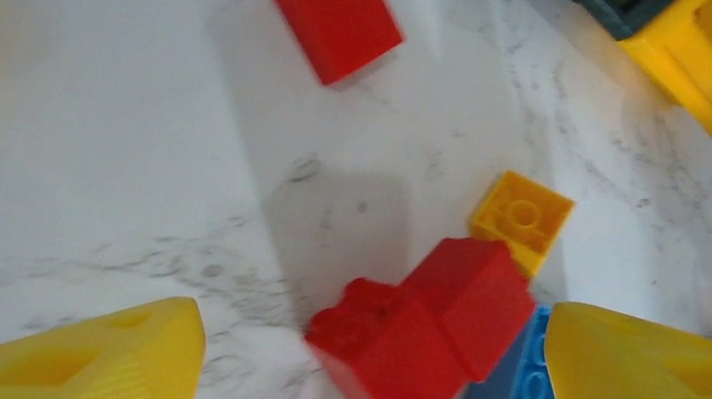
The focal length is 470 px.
### Answer true or false: in the wrist camera view, the gripper is to the right of the small yellow brick at column 523, row 219.
false

### If the gripper ignored the item closer to the image's bottom edge, which of the small yellow brick at column 523, row 219 or the lone red brick at column 337, row 7 would it pick?
the lone red brick

### In a y-up frame laid over the photo, is the y component of the offset vector from the lone red brick at column 337, row 7 toward the small yellow brick at column 523, row 219 negative or positive?
negative

### Nudge the small yellow brick at column 523, row 219 a little leftward in the picture: are the lone red brick at column 337, row 7 and the small yellow brick at column 523, row 219 then further apart or closer together?
closer together

